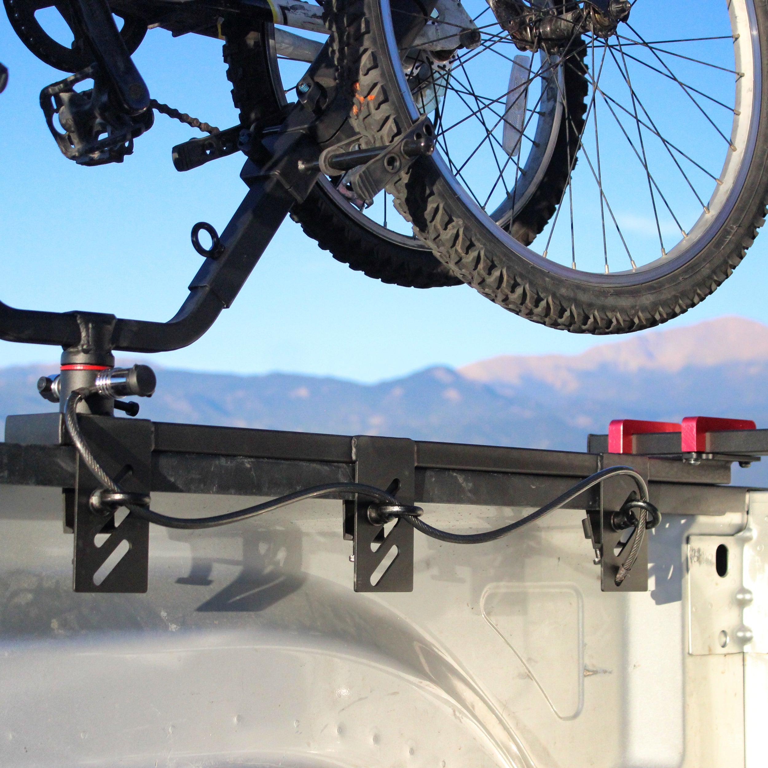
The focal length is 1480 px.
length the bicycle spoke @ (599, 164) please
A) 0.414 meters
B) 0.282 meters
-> B) 0.282 meters
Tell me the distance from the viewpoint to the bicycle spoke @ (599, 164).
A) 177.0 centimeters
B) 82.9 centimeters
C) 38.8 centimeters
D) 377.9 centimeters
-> A) 177.0 centimeters
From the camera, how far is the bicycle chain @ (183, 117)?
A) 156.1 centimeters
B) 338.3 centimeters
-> A) 156.1 centimeters
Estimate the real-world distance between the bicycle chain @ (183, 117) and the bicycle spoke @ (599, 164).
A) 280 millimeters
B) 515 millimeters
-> B) 515 millimeters
